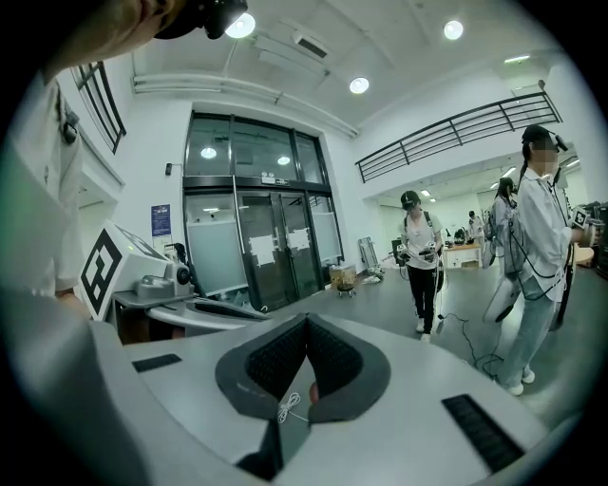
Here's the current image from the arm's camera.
Along the camera's viewing axis, point (341, 293) is 3.0 metres out.
Along the camera's viewing axis, point (256, 133) is 3.1 metres out.
Along the camera's viewing axis, point (315, 184) is 3.8 metres out.
Along the camera's viewing axis, point (191, 252) is 2.2 metres out.
Along the camera's viewing axis, point (236, 239) is 2.7 metres out.
